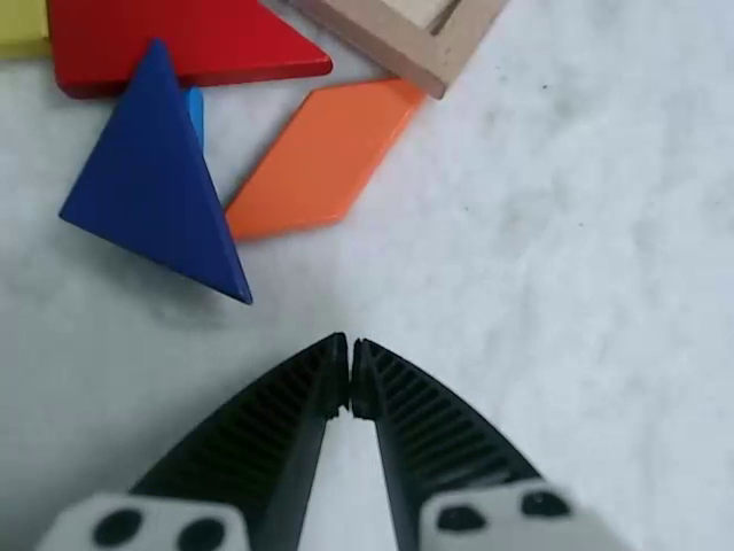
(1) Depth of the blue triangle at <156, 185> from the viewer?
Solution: ~11.6 centimeters
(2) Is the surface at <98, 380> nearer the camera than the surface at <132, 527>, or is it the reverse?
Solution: the surface at <132, 527>
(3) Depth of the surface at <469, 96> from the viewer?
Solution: ~14.0 centimeters
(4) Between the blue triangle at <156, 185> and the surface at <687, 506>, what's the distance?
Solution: ~15.7 centimeters
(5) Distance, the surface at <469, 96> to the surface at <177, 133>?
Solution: ~7.5 centimeters
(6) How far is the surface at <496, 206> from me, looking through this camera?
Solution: ~13.9 centimeters
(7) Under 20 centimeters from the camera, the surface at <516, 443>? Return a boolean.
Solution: true
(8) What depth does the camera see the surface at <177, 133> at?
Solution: ~11.8 centimeters
